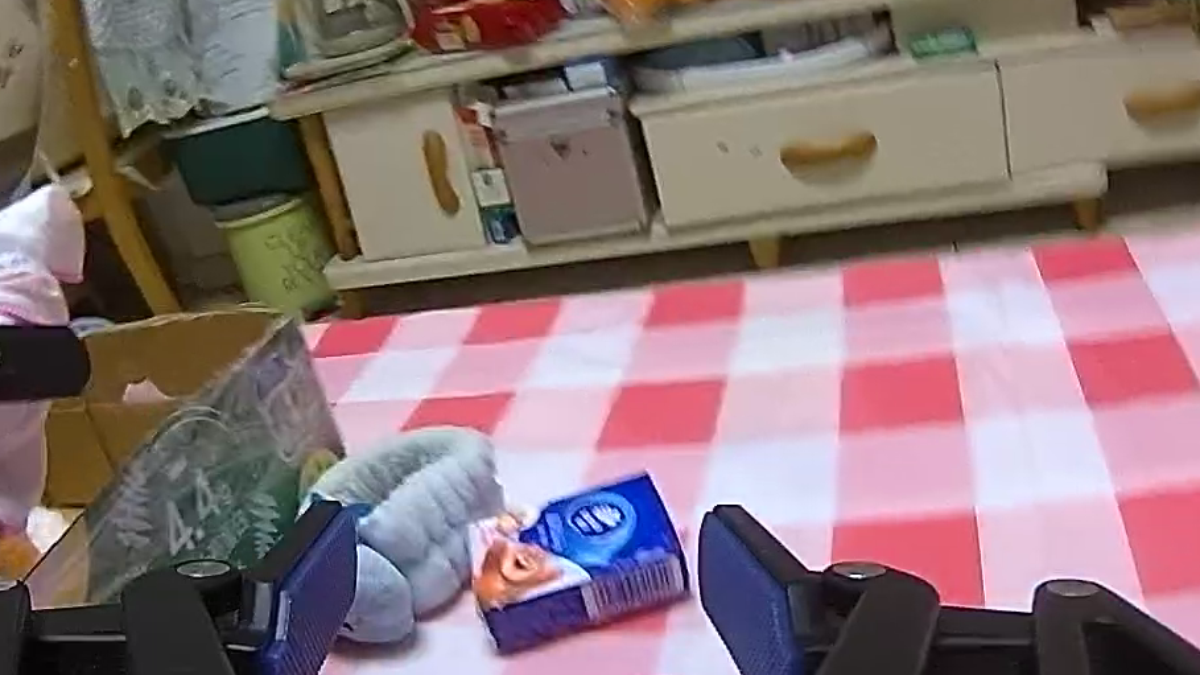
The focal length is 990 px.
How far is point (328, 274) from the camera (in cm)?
167.1
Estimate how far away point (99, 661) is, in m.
0.085
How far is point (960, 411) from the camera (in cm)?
34.8
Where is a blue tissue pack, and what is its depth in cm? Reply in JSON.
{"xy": [597, 555], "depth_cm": 29.6}
